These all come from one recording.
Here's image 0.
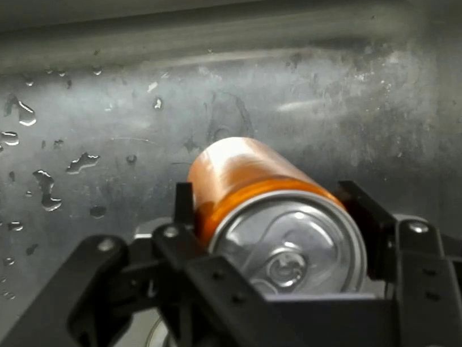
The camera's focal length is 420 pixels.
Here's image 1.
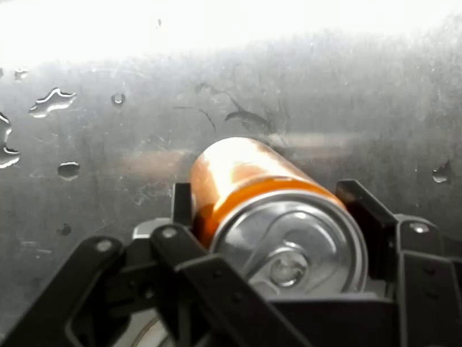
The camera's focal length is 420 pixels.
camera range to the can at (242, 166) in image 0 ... 17.0cm
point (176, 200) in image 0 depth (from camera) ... 14.6cm
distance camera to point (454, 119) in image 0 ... 28.2cm
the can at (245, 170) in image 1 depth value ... 16.8cm
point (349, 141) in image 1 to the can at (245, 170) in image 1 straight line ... 7.8cm
